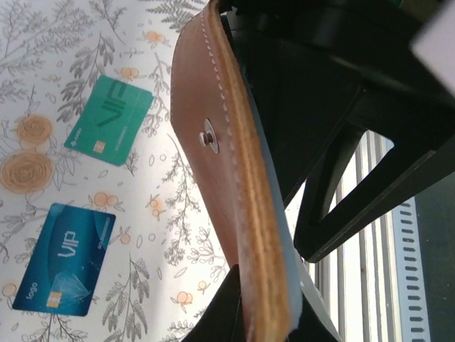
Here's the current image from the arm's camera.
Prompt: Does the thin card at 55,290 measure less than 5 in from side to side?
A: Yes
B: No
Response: A

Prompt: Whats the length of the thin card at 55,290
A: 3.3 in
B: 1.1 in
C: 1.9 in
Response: A

